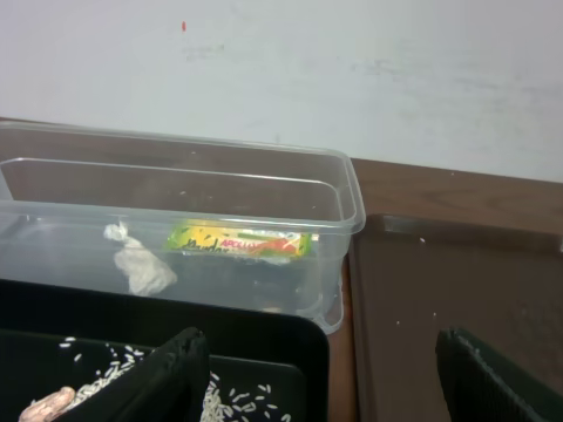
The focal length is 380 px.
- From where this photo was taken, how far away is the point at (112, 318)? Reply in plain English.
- Looks like 28 centimeters.
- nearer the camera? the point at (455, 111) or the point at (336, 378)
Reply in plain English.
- The point at (336, 378) is nearer.
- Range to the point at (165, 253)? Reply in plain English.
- The camera is 28 centimeters from the point at (165, 253).
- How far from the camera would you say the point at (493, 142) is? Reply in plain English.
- Its depth is about 57 centimeters.
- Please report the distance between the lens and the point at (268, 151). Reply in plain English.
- Looks like 36 centimeters.
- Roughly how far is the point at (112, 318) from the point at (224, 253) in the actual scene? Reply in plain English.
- Around 9 centimeters, point to point.
